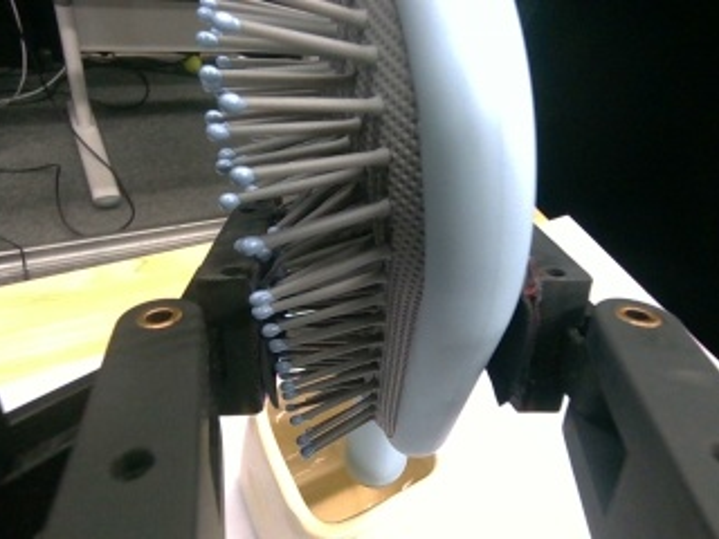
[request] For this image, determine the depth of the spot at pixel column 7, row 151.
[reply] 54.3 in.
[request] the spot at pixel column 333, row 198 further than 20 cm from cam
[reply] No.
